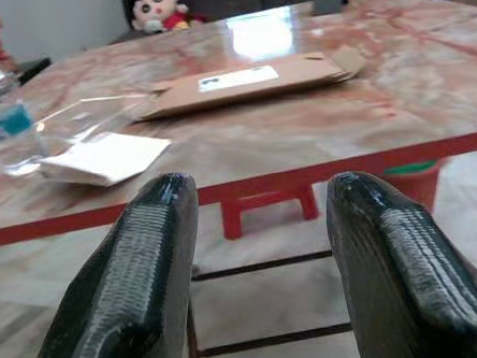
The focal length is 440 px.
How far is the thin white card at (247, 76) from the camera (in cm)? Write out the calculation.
True size ≈ 10.4 cm
Edges: (199, 86), (275, 71)
Size in the image = √((275 - 199)² + (86 - 71)²) = 77 px
Depth = focal length × true size / size in the image = 440 × 10.4 / 77 = 59.4 cm
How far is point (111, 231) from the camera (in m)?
0.070
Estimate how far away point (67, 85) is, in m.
0.843
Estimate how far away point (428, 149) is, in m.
0.367
